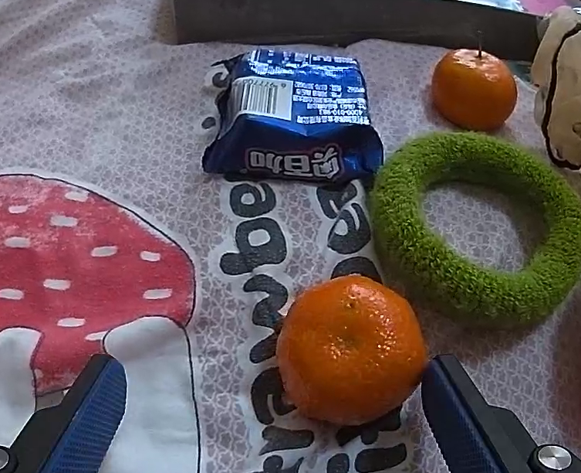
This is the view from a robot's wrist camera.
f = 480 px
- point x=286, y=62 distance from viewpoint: 18.1 cm.
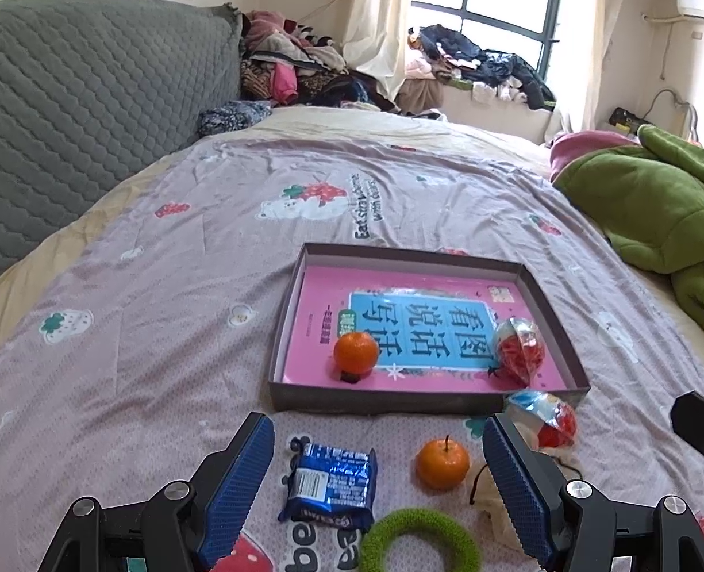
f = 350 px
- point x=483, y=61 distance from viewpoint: 239.6 cm.
